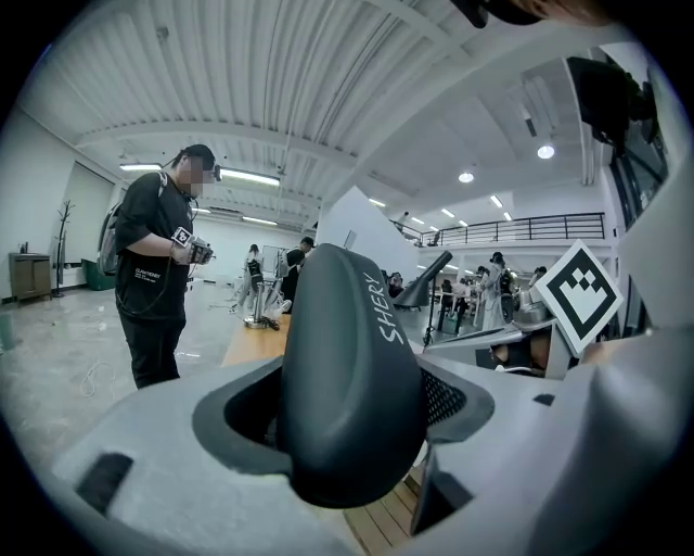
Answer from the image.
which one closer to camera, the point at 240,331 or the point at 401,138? point at 240,331
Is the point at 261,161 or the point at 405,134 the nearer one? point at 405,134
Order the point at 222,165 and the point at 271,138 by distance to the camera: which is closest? point at 271,138
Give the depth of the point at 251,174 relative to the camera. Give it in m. 2.36
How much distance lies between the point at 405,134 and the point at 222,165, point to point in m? 3.41
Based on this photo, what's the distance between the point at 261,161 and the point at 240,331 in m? 3.23
